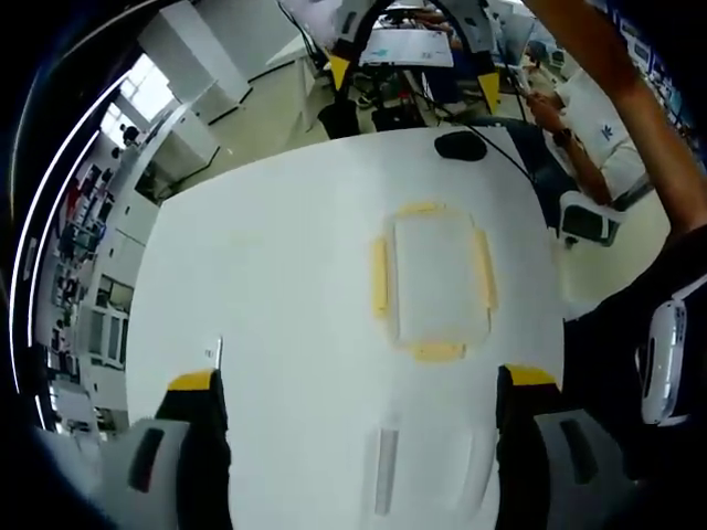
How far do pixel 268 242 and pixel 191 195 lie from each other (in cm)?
46.2

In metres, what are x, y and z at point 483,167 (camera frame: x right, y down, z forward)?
(0.219, -0.173, 0.344)

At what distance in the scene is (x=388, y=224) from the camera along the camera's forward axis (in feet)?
1.160

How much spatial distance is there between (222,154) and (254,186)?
2.315 meters

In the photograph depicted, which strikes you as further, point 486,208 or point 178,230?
point 178,230

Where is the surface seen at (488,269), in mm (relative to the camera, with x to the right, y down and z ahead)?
(178, 7, 286)

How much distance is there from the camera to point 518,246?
0.283m

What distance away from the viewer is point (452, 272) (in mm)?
300

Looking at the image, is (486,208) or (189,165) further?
(189,165)

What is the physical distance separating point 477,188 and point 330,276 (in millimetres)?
277

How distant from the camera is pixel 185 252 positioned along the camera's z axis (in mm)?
496

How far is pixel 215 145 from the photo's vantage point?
211.3 centimetres

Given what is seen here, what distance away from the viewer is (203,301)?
1.353 ft

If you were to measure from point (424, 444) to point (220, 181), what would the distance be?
2.472ft

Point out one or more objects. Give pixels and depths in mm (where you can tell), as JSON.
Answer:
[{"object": "white table", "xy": [276, 276], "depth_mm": 377}, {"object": "yellow latch", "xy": [381, 278], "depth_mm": 323}, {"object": "clear storage box", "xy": [432, 278]}]

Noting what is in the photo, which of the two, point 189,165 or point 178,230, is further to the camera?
point 189,165

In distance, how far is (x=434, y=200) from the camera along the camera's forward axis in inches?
13.65

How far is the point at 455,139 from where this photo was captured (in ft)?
1.172
